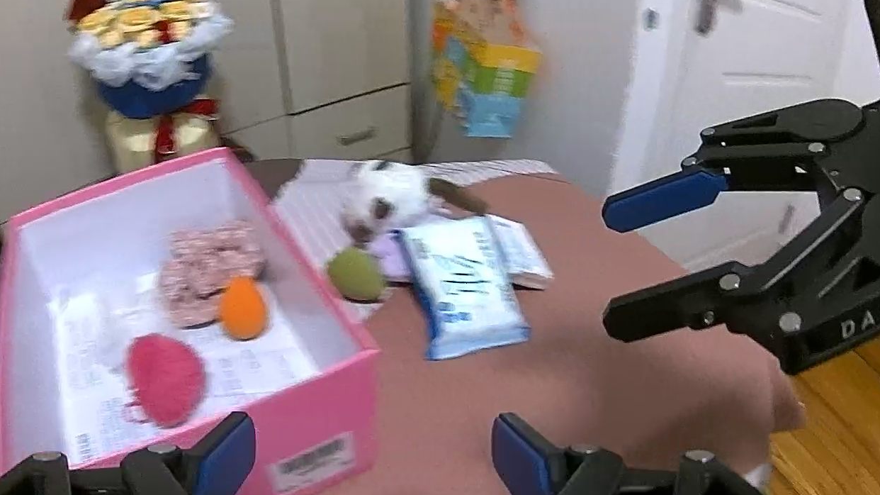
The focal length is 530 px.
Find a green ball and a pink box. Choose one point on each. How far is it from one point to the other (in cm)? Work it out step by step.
Green ball: pixel (356, 272), depth: about 43.1 cm
Pink box: pixel (80, 262), depth: about 42.9 cm
Gap in the image plane: about 25.1 cm
Depth gap = 43.1 - 42.9 = 0.2 cm
Distance = sqrt(gap in the image plane^2 + depth gap^2) = sqrt(25.1^2 + 0.2^2) = 25.1 cm
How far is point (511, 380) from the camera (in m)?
0.376
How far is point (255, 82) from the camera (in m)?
1.062
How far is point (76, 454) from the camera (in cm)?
32.2
